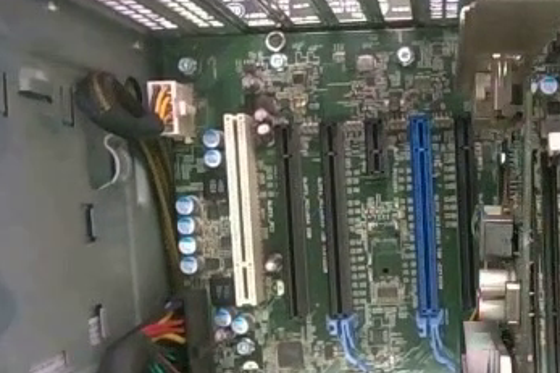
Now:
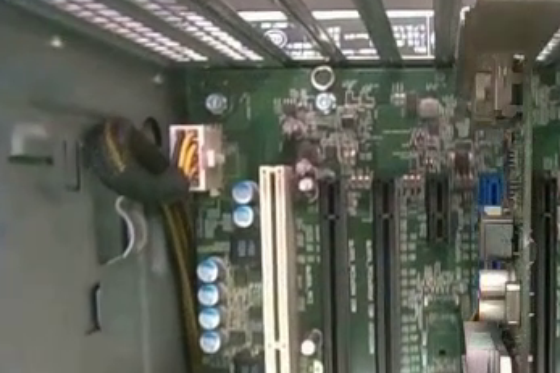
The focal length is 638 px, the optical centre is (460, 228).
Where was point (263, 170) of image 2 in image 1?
[227, 117]
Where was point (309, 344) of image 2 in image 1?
[271, 265]
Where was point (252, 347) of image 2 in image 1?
[225, 271]
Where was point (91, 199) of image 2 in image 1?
[83, 135]
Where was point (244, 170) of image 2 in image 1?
[212, 120]
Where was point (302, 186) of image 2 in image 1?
[260, 131]
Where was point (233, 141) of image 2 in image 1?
[203, 97]
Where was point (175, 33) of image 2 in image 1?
[146, 0]
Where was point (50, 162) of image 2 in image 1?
[50, 100]
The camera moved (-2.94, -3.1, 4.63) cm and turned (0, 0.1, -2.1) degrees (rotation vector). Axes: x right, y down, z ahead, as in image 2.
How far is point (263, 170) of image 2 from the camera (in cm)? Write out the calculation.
Match in image 1: (227, 117)
Lens distortion: small
With the camera's turn undone = (227, 117) rotated by (0, -0.1, 2.1) degrees = (230, 108)
Disparity in y = 108 - 170 = -62 px
Pixels from centre = 108 - 228 = -120 px
Depth = (focal length * move down - pixels from centre * move ahead) / disparity = (638 * (-3.1) - (-120) * 4.63) / (-62) = (-1977.8 - (-555.6)) / (-62) = -1422.2 / (-62) = 22.9 cm
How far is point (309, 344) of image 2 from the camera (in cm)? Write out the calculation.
Match in image 1: (271, 265)
Lens distortion: small
With the camera's turn undone = (271, 265) rotated by (0, -0.1, 2.1) degrees = (269, 258)
Disparity in y = 258 - 344 = -86 px
Pixels from centre = 258 - 228 = 30 px
Depth = (focal length * move down - pixels from centre * move ahead) / disparity = (638 * (-3.1) - 30 * 4.63) / (-86) = (-1977.8 - 138.9) / (-86) = -2116.7 / (-86) = 24.6 cm
